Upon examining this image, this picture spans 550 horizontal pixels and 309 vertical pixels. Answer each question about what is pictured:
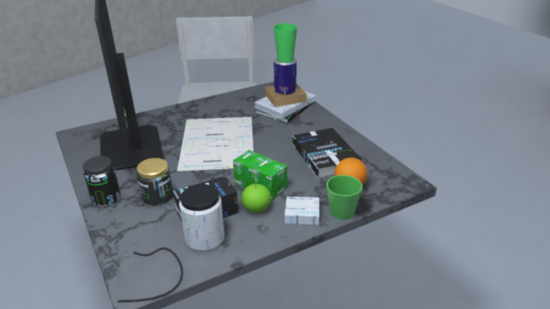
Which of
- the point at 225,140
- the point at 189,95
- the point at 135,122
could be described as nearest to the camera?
the point at 135,122

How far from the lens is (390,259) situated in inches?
87.94

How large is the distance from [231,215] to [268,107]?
1.688 feet

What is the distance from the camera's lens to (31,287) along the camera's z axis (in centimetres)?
213.5

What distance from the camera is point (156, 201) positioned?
1168 millimetres

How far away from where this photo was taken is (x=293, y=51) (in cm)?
149.7

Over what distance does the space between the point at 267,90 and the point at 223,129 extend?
0.212m

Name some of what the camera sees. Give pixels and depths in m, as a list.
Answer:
- cup (343,203): 1.085 m
- jar (201,217): 0.988 m

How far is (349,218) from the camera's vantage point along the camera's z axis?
1124 mm

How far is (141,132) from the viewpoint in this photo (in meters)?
1.473

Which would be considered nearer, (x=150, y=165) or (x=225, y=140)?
(x=150, y=165)

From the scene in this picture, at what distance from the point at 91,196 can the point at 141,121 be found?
438 millimetres

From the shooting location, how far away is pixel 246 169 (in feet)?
3.938

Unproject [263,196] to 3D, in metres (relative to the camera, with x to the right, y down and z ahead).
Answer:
(-0.027, 0.099, 1.118)

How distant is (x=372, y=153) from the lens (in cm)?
136.8

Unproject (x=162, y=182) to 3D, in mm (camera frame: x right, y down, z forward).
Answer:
(-269, 68, 1150)

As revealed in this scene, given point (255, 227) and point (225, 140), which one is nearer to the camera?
point (255, 227)

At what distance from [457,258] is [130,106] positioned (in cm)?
167.9
